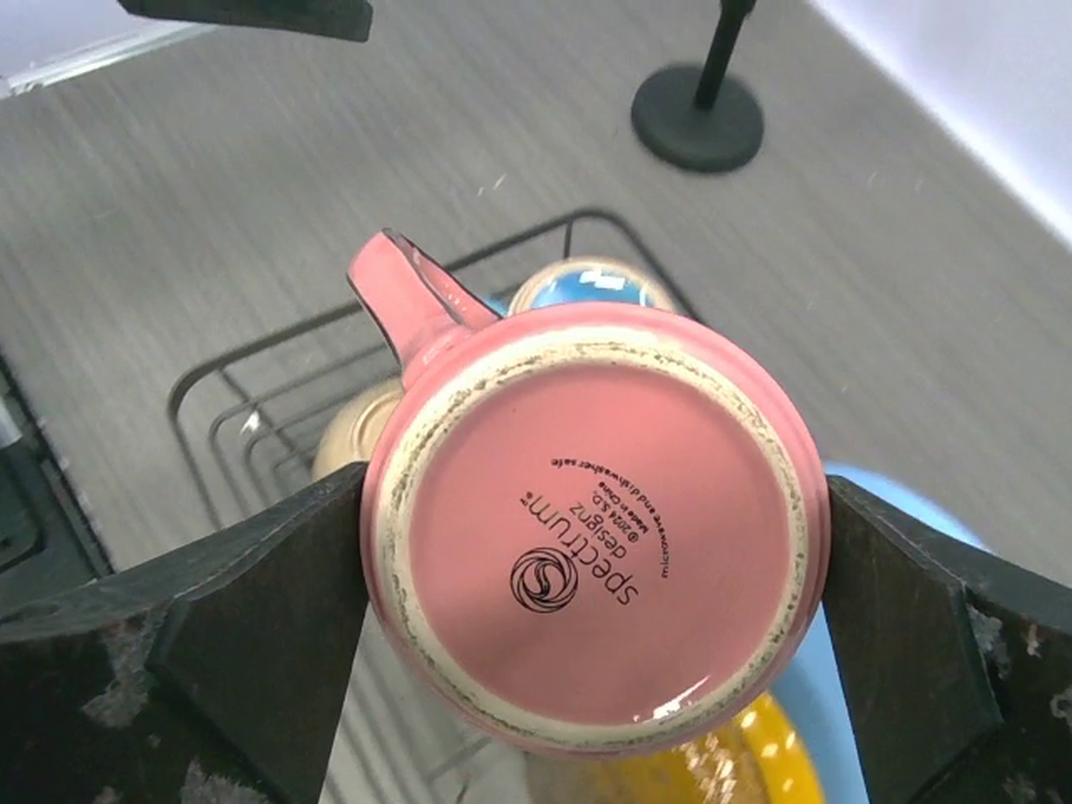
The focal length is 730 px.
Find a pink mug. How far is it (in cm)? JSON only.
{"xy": [597, 540], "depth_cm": 11.9}
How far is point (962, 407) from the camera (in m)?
0.519
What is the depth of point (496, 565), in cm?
11.9
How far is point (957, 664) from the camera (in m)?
0.087
